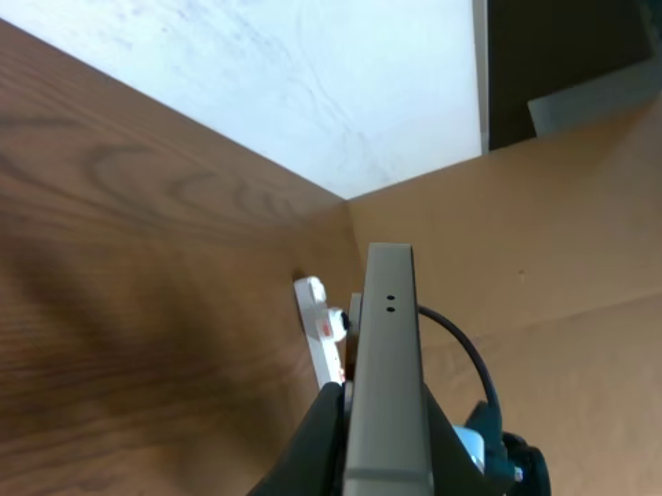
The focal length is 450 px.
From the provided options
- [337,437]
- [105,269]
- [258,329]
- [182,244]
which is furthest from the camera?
[258,329]

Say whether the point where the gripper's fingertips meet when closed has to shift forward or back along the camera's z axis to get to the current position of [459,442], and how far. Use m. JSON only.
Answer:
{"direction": "back", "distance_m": 0.028}

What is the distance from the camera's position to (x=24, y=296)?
1.048ft

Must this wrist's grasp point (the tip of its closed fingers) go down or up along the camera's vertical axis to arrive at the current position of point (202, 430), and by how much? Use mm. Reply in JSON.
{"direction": "down", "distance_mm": 139}

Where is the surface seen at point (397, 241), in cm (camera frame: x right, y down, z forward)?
(16.9, -1.6, 110.5)

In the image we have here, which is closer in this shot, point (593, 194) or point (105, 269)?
point (105, 269)

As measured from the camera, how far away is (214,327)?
503 millimetres

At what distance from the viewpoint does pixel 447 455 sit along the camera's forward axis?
0.206 feet

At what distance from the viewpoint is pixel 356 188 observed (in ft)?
3.563

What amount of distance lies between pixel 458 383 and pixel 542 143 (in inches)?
23.08

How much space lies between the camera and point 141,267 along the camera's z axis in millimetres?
428

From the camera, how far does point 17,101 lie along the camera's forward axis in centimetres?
36.0

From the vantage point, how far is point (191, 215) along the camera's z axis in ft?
1.728

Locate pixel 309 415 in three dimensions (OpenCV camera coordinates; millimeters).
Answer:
(-3, 29, 78)

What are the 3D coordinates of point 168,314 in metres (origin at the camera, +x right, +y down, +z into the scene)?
(-0.153, 0.064, 0.444)

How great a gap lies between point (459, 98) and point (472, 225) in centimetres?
41.0

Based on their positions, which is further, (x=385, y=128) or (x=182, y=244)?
(x=385, y=128)

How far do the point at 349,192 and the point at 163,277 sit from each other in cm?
70.0

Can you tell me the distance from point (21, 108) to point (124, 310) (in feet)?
0.567

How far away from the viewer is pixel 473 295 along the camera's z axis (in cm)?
101.9

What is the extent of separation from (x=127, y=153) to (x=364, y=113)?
1.148 feet

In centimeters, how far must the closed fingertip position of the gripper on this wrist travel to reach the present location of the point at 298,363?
58.8

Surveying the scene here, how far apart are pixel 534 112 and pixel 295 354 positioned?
78.1cm

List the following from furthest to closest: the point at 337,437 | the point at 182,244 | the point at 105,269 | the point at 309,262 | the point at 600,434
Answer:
the point at 600,434
the point at 309,262
the point at 182,244
the point at 105,269
the point at 337,437

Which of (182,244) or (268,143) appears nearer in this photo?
(182,244)

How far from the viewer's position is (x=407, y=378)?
8.0 centimetres

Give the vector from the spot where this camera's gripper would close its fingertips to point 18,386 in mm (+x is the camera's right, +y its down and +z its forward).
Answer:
(-202, 52, 204)
